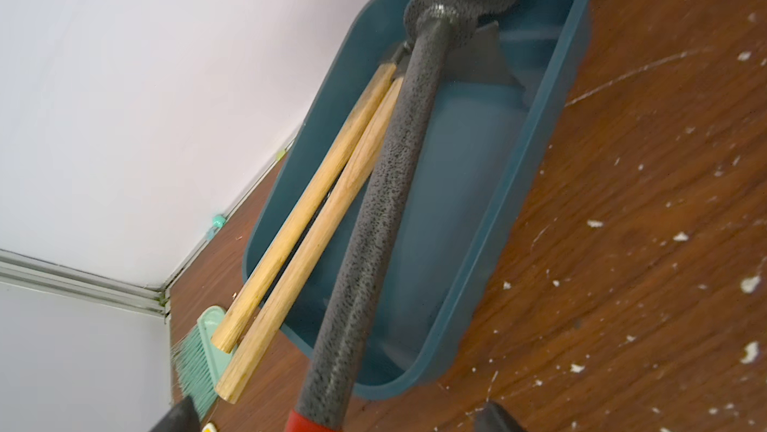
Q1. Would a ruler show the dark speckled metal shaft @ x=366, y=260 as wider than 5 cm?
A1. no

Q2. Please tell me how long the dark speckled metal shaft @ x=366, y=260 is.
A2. about 21.3 cm

